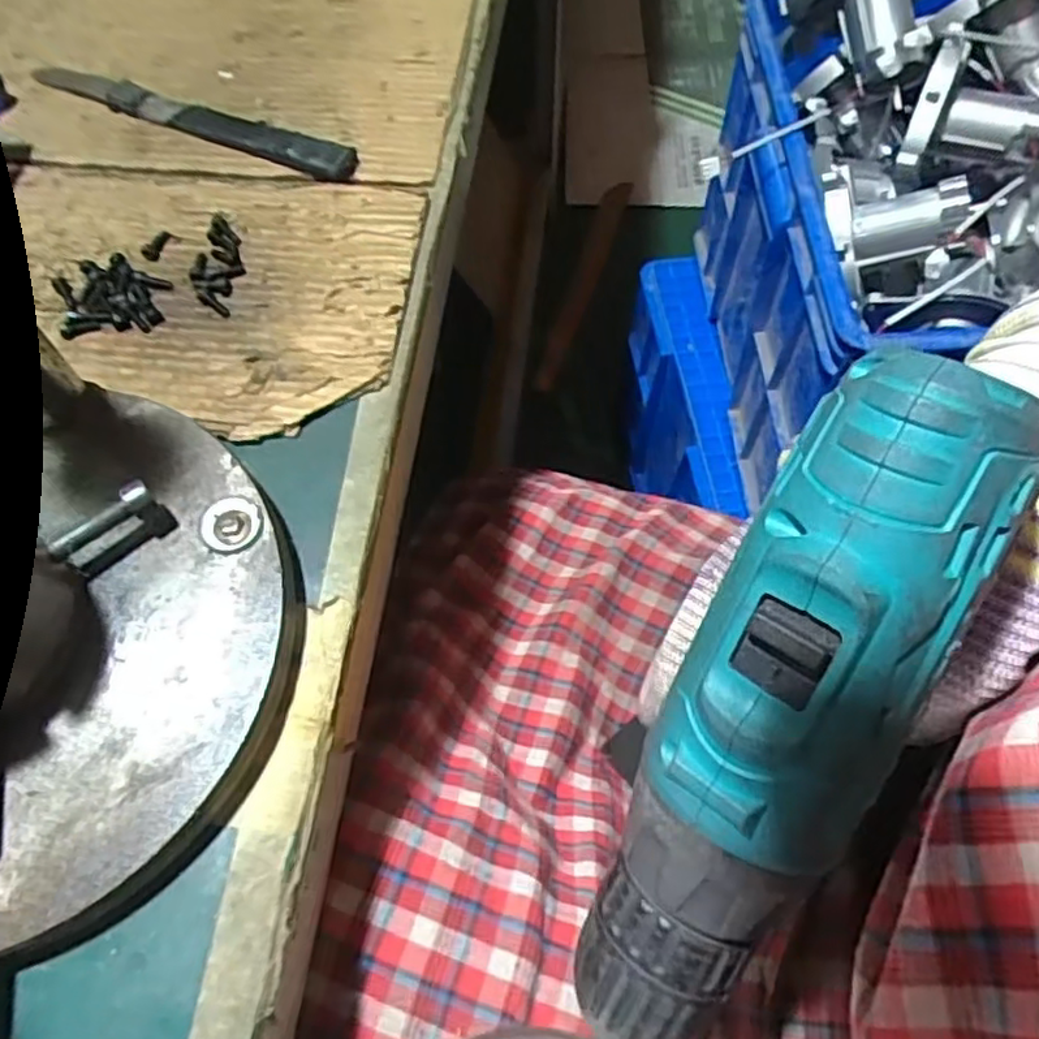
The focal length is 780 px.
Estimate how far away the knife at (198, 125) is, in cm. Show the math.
Edge pixels: (32, 74), (356, 170)
Physical size parallel to the image plane ≈ 17.1 cm
Apparent size = √((356 - 32)² + (170 - 74)²) = 338 px
Distance = focal length × physical size / apparent size = 780 × 17.1 / 338 = 39.5 cm
